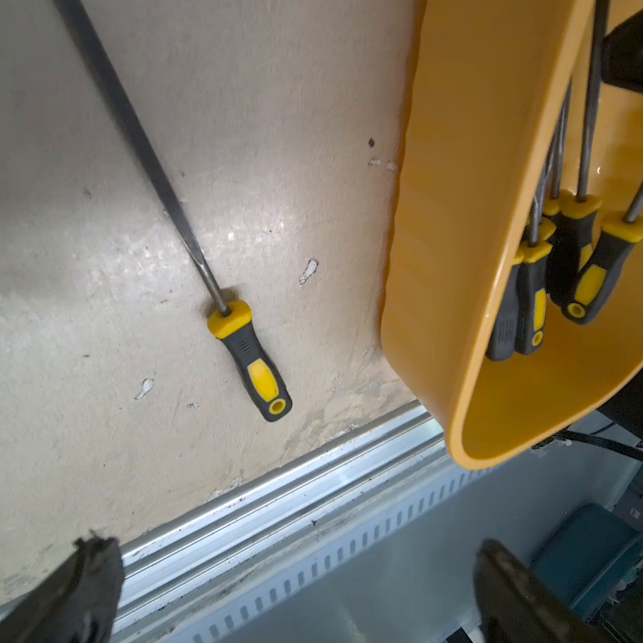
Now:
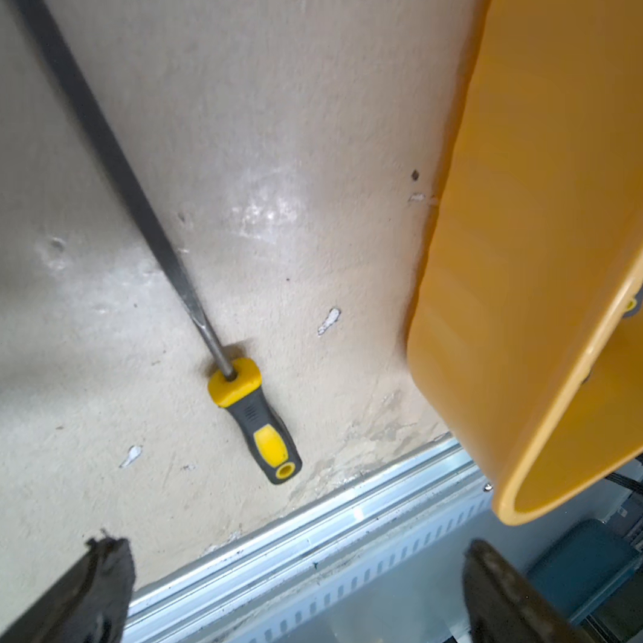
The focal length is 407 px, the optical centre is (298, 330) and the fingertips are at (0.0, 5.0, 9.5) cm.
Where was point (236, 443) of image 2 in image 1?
[234, 384]
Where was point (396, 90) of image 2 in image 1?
[348, 71]
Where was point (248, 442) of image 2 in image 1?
[244, 378]
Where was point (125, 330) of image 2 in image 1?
[139, 269]
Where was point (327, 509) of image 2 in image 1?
[321, 463]
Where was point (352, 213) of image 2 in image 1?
[320, 173]
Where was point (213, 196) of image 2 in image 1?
[206, 156]
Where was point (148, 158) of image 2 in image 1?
[156, 124]
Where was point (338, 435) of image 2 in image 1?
[325, 385]
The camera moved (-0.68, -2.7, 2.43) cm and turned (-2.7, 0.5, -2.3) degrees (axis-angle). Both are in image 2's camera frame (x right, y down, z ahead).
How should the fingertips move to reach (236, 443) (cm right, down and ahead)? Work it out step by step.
Match in image 1: (234, 384)
Lens distortion: small
Corrected for the turn = (234, 384) rotated by (2.7, -0.5, 2.3) degrees = (229, 362)
Disparity in y = 362 − 443 = -81 px
Pixels from centre = 362 − 330 = 32 px
Depth = (focal length × move down − pixels from centre × move ahead) / disparity = (407 × (-2.7) − 32 × 2.43) / (-81) = (-1098.9 − 77.76) / (-81) = -1176.66 / (-81) = 14.5 cm
Right of the camera ≈ -2.2 cm
Down from the camera ≈ 3.8 cm
Offset = (right, down, depth) − fingertips = (-2.2, 3.8, 14.5) − (0.0, 5.0, 9.5) = (-2.2, -1.2, 5.0) cm
Would the fingertips close on that exact spot? no
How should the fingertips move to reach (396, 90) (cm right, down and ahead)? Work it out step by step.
Match in image 1: (348, 71)
Lens distortion: small, but non-square pixels can throw off triangulation
Depth by eye ≈ 10.6 cm
Right of the camera ≈ 2.6 cm
Down from the camera ≈ -5.9 cm
Offset = (right, down, depth) − fingertips = (2.6, -5.9, 10.6) − (0.0, 5.0, 9.5) = (2.6, -10.9, 1.1) cm
Would the fingertips close on that exact spot? no
